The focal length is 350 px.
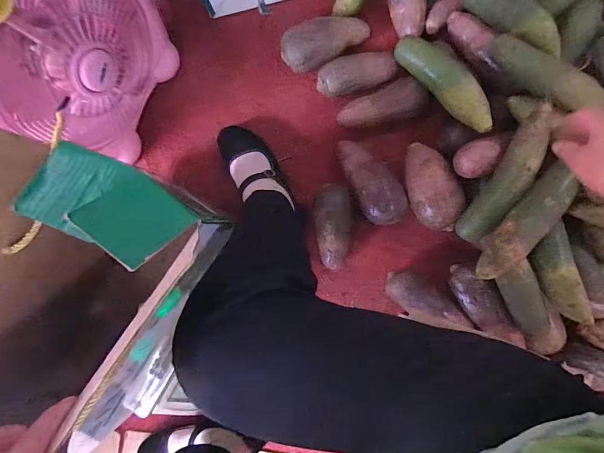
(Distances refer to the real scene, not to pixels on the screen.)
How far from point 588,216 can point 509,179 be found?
0.404 ft

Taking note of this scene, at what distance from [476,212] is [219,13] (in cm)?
59.9

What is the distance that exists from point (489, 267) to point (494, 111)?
0.877 feet

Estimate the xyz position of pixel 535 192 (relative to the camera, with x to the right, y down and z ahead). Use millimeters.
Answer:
(353, -52, 502)

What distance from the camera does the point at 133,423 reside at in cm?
71.3

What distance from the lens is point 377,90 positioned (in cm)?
62.8

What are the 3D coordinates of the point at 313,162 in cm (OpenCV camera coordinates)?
(2.5, -12.4, 68.8)

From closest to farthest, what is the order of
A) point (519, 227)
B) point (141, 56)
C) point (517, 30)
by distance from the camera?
point (519, 227), point (517, 30), point (141, 56)

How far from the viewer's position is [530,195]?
50.5 centimetres

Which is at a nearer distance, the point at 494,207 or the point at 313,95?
the point at 494,207

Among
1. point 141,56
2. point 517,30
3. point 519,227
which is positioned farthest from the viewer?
point 141,56

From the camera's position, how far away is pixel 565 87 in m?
0.495

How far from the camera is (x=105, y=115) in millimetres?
619

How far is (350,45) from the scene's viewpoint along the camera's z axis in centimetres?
65.8

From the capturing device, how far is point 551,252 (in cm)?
51.7

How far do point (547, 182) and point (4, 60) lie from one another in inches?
29.19

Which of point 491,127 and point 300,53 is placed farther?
point 300,53

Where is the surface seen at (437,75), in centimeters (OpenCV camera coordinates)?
(22.2, -24.7, 55.9)

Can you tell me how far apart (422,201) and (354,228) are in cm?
14.2

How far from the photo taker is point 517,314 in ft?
1.823

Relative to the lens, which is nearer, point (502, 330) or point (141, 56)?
point (502, 330)

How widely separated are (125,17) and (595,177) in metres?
0.692

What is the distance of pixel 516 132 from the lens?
1.777 feet
